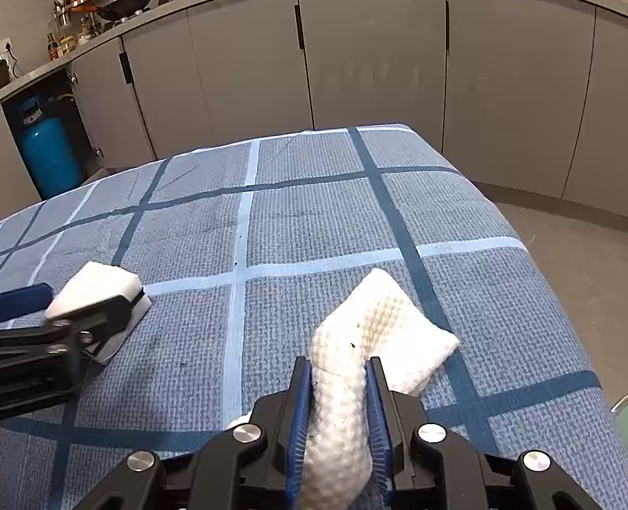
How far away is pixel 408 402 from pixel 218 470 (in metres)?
0.05

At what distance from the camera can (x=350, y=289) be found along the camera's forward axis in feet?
0.63

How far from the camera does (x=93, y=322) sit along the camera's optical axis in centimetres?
13.2

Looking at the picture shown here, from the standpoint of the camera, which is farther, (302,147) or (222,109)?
(222,109)

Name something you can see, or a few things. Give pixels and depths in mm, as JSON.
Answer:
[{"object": "crumpled white paper towel", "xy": [360, 357], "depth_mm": 118}]

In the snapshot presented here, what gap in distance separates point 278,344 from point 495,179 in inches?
41.61

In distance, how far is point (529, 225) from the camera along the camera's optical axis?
0.96 m

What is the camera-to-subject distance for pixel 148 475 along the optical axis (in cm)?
5.6

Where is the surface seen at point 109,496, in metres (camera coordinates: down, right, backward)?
(0.046, -0.042, -0.048)

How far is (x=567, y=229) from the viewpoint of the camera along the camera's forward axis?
922 millimetres

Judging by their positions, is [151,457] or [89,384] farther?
[89,384]

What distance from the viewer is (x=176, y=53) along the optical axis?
1.08 metres

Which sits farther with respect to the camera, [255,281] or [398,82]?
[398,82]

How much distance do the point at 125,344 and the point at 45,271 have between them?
0.500 feet

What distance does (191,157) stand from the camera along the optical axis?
358 mm

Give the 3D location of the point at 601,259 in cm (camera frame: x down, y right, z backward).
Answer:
(-0.7, 88.0, -80.9)

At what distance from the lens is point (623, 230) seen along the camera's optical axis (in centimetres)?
86.3

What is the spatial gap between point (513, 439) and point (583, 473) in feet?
0.13
